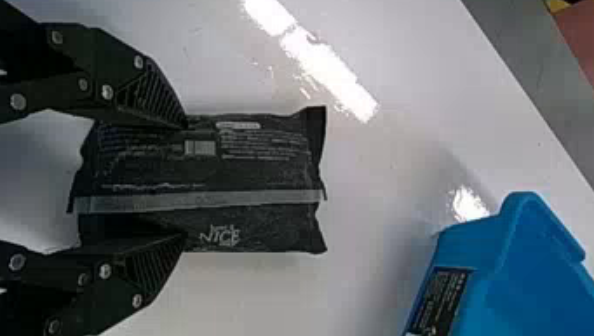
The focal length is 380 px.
Which one is deeper in the image, the spot at pixel (478, 192) or the spot at pixel (284, 319)? Tell me briefly.
the spot at pixel (478, 192)
the spot at pixel (389, 188) vs the spot at pixel (248, 110), which is further away
Tell me briefly.
The spot at pixel (389, 188), I'd say.
Distance of the spot at pixel (478, 192) relative to the spot at pixel (225, 21)? Tell me briefly.
Approximately 27.6 centimetres.
So how far away from us is the spot at pixel (483, 114) in this picture? Tell me briefly.
Somewhere near 37.0 centimetres.
